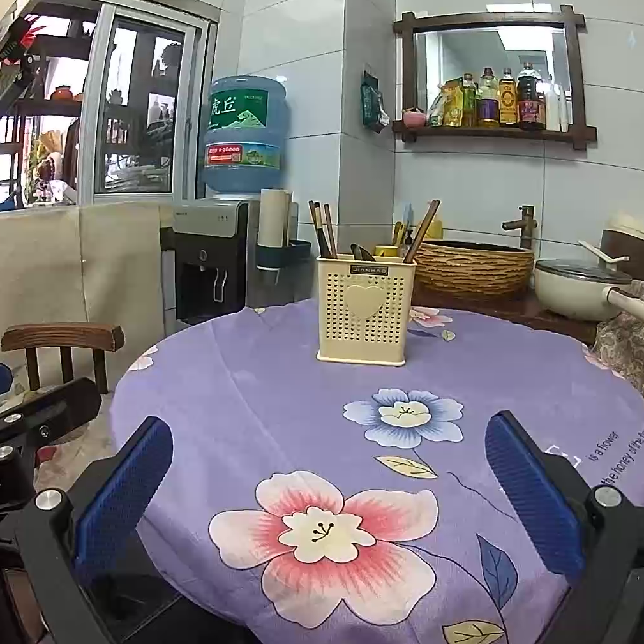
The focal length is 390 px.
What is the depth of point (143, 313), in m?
1.224
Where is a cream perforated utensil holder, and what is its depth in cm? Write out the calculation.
Pixel: (364, 299)
Endpoints: (319, 307), (409, 312)
Size in the image = √((409 - 319)² + (312 - 307)²) = 90 px
True size ≈ 13.1 cm
Depth = focal length × true size / size in the image = 390 × 13.1 / 90 = 56.8 cm
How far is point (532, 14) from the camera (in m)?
1.017
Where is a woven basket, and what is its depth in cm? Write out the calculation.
Pixel: (456, 267)
Endpoints: (470, 295), (477, 243)
Size in the image = √((477 - 470)² + (295 - 243)²) = 52 px
True size ≈ 14.3 cm
Depth = focal length × true size / size in the image = 390 × 14.3 / 52 = 107.2 cm
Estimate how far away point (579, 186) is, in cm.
113.2
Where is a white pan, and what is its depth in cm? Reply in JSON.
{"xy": [577, 290], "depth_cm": 81.1}
